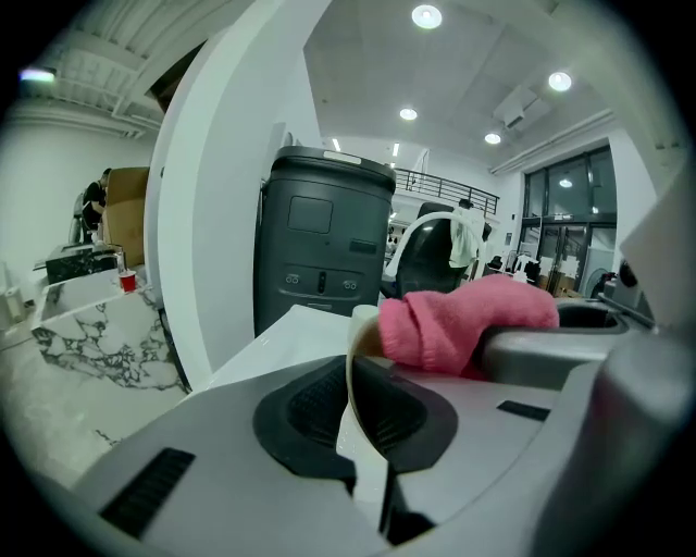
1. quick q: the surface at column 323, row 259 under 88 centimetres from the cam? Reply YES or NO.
YES
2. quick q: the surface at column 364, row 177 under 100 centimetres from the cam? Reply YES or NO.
YES
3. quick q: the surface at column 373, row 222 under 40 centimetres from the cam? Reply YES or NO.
NO
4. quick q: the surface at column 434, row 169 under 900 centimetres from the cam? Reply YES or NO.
YES
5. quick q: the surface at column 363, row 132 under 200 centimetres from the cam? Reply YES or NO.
NO
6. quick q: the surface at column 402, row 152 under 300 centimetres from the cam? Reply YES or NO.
NO
